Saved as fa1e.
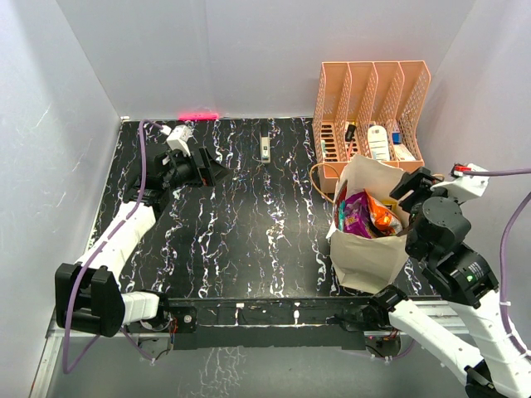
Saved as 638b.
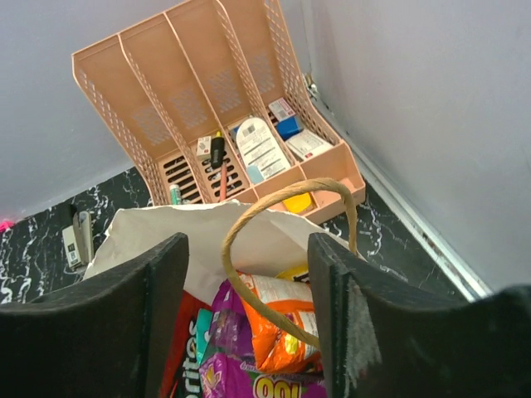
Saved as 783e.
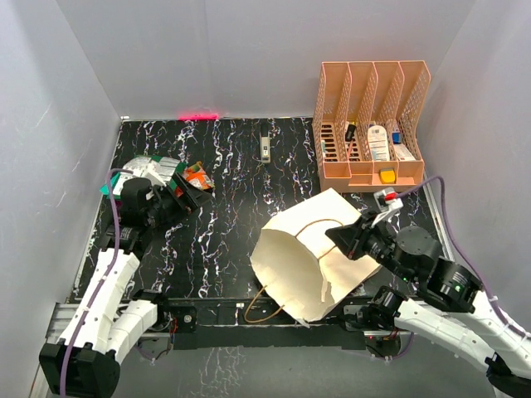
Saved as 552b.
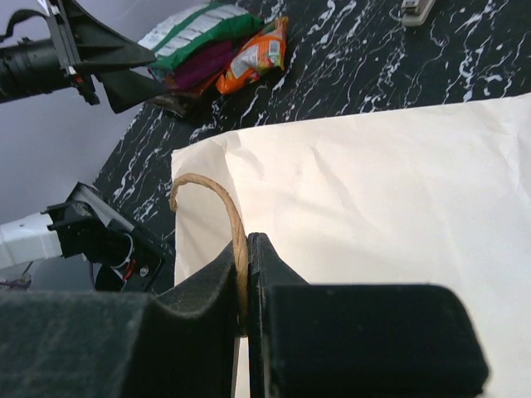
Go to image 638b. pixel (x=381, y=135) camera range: 0.546 metres.
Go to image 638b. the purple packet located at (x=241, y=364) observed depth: 0.313 metres.
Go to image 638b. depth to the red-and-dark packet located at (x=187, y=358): 0.349 metres.
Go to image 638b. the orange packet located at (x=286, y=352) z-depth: 0.282 metres.
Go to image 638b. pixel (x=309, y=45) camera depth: 0.700 metres.
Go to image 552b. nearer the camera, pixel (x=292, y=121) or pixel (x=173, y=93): Pixel (x=292, y=121).
